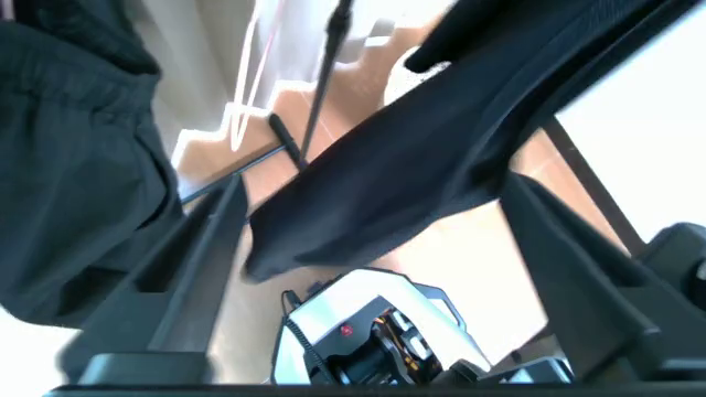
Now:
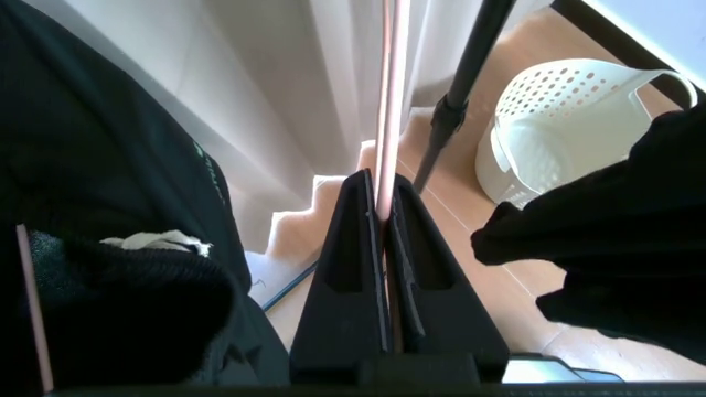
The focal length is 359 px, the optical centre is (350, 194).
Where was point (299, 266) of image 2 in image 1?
[198, 183]
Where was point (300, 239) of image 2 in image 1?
[205, 160]
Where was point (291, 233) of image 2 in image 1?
[197, 154]
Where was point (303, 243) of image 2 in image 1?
[208, 163]
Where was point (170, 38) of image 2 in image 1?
out of view
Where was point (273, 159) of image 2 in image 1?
[191, 63]
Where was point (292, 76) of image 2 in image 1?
out of view
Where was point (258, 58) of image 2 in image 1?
out of view
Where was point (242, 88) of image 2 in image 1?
out of view
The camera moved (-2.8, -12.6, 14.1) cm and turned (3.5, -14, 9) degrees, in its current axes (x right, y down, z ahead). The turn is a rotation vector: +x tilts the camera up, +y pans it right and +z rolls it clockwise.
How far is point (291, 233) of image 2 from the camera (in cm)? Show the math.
Match in image 1: (197, 154)
Lens distortion: small
With the camera's turn undone = (197, 154) rotated by (-3.5, 14, -9) degrees = (290, 194)
Parallax in y = 194 − 233 = -39 px
Pixels from centre = 194 − 194 = 0 px
Depth = (focal length × move down − pixels from centre × move ahead) / parallax = (359 × (-12.6) − 0 × 14.1) / (-39) = (-4523.4 − 0) / (-39) = -4523.4 / (-39) = 116.0 cm
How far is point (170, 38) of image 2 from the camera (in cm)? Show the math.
Match in image 1: out of view, so can't triangulate
Estimated depth ≈ 38.7 cm
